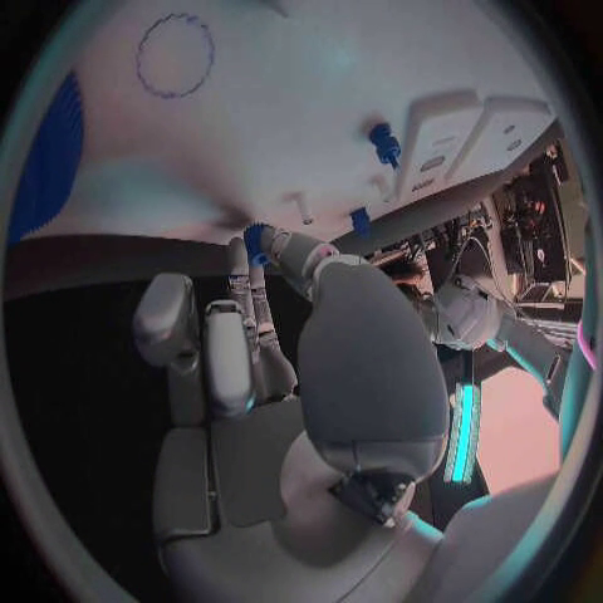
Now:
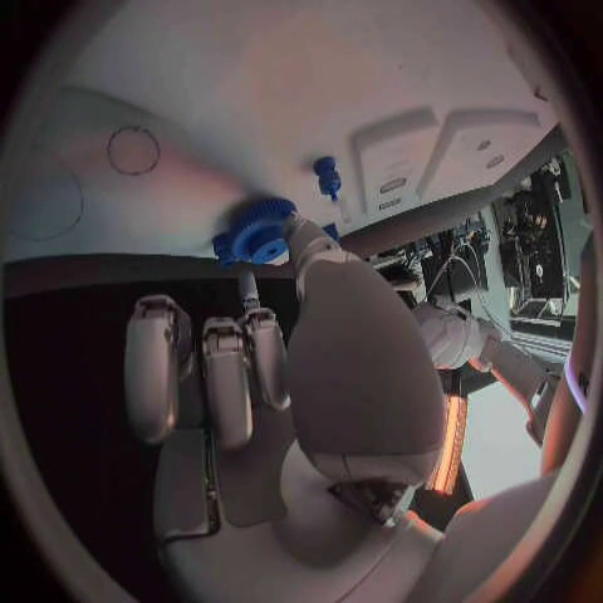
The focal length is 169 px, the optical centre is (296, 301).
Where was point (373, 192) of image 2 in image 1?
[414, 171]
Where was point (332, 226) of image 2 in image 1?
[362, 211]
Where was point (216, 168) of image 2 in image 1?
[274, 111]
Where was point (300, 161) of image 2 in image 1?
[361, 123]
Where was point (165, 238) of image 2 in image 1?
[185, 213]
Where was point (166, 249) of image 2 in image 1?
[184, 231]
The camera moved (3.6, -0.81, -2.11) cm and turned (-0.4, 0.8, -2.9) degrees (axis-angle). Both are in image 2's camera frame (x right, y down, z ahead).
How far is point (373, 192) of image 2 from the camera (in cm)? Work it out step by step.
In image 1: (414, 171)
Lens distortion: too large to triangulate
Estimated depth ≈ 12.9 cm
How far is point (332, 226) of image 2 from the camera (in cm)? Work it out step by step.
In image 1: (362, 211)
Lens distortion: too large to triangulate
Estimated depth ≈ 19.8 cm
